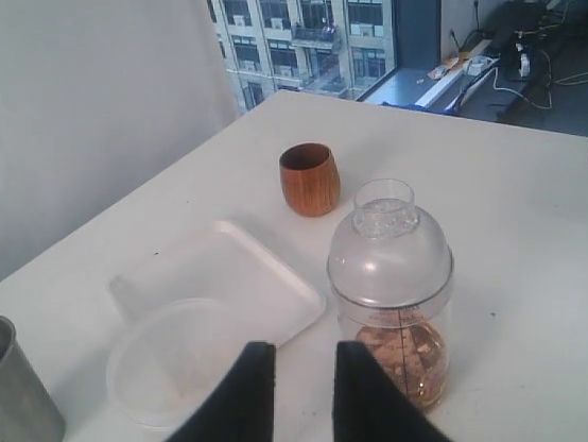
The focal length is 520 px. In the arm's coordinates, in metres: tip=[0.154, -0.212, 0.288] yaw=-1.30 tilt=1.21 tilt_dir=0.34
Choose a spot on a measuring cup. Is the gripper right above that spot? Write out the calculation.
Measuring cup: at (393, 340)
Going straight down, the gripper lands: below the picture
Offset right in the picture ≈ 0.031 m
Offset up in the picture ≈ 0.150 m
Picture right, in the arm's axes = (cos(yaw), sin(yaw)) = (cos(-1.30), sin(-1.30)) = (0.267, -0.964)
Picture up, in the arm's axes = (-sin(yaw), cos(yaw)) = (0.964, 0.267)
Move = offset right × picture right + offset up × picture up = 0.031 × (0.267, -0.964) + 0.150 × (0.964, 0.267) = (0.153, 0.010) m
New position = tip + move = (0.154, -0.212) + (0.153, 0.010) = (0.307, -0.202) m
Distance to move = √(0.153² + 0.010²) = 0.153 m
Lined up (within 0.02 m)? 0.153 ≥ 0.02, so no
